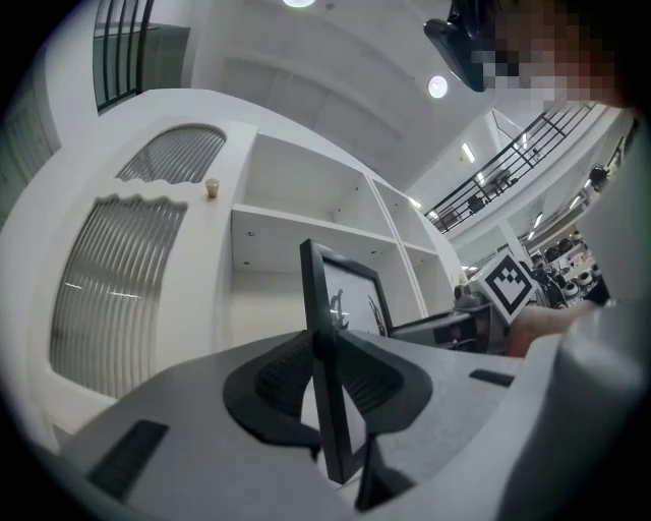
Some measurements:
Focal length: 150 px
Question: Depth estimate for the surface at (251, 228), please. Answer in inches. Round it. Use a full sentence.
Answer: The surface at (251, 228) has a depth from the camera of 10 in.

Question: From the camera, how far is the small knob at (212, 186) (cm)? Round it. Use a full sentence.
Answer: From the lens, the small knob at (212, 186) is about 16 cm away.

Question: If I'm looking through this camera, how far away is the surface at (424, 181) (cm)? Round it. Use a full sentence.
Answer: Along the camera's viewing axis, the surface at (424, 181) is 409 cm out.

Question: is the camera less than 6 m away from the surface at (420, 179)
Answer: Yep

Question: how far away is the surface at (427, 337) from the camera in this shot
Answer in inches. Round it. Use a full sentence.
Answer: From where the picture was taken, the surface at (427, 337) is about 6 in away.

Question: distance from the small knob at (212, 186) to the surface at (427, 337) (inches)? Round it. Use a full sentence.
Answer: The Euclidean distance from the small knob at (212, 186) to the surface at (427, 337) measures 12 in.

